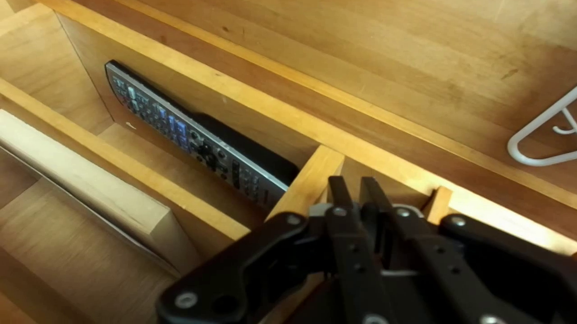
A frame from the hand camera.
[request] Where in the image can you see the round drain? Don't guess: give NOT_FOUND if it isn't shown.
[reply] NOT_FOUND
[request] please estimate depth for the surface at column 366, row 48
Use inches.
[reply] 13.4
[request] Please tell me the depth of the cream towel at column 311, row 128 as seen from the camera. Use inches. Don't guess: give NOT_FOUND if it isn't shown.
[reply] NOT_FOUND
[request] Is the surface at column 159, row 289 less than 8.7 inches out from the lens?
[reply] nope
